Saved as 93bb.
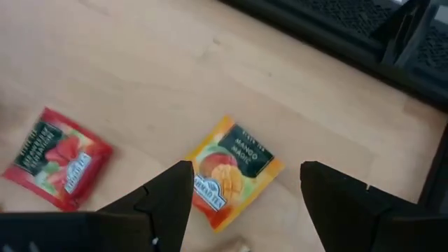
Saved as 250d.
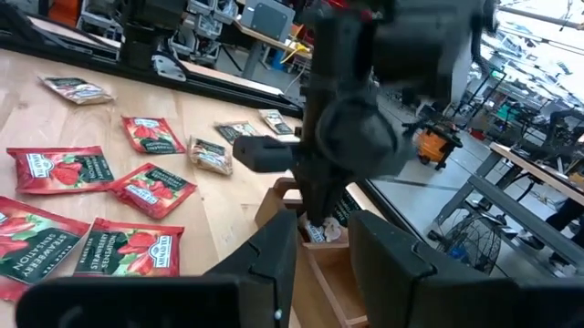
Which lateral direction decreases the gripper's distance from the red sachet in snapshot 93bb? Left.
